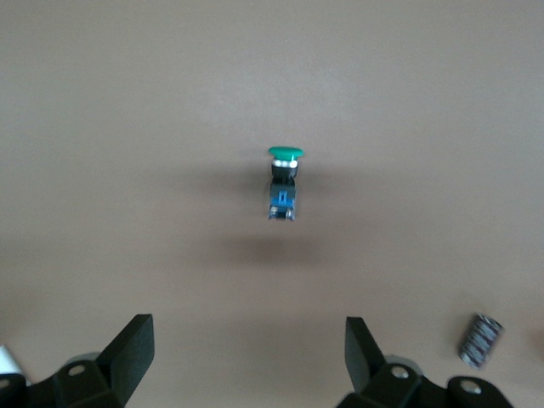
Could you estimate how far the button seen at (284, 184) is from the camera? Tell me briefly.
From where the picture was taken, the button seen at (284, 184) is about 14.2 in away.

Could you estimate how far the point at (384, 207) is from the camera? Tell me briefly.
From where the picture was taken, the point at (384, 207) is about 15.6 in away.

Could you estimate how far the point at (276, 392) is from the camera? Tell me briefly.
From where the picture was taken, the point at (276, 392) is about 17.9 in away.

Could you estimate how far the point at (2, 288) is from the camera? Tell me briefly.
From where the picture was taken, the point at (2, 288) is about 17.0 in away.

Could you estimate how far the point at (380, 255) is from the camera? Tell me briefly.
From where the picture was taken, the point at (380, 255) is about 16.1 in away.

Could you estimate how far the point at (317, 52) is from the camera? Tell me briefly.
From where the picture was taken, the point at (317, 52) is about 14.3 in away.

